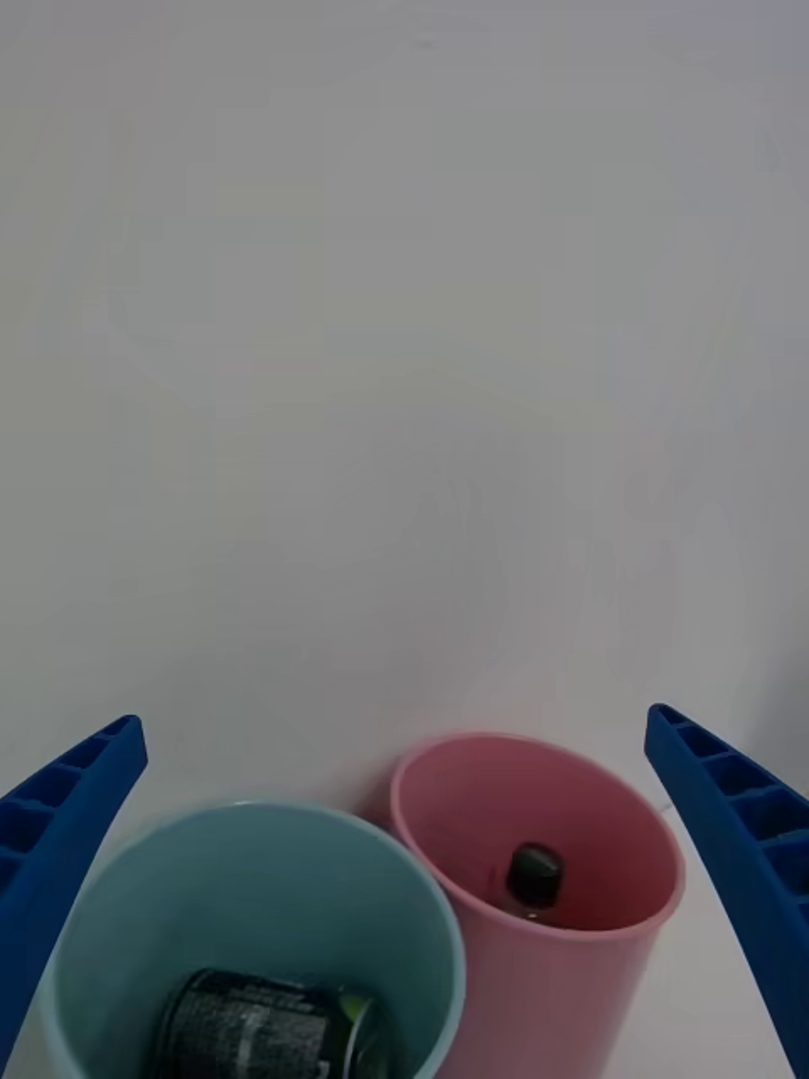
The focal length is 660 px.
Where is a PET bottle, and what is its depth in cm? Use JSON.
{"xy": [536, 879], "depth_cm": 41.7}
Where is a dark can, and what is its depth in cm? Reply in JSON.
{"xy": [262, 1022], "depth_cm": 28.4}
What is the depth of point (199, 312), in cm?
27.5
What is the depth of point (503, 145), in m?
0.348
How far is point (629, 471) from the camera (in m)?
0.501
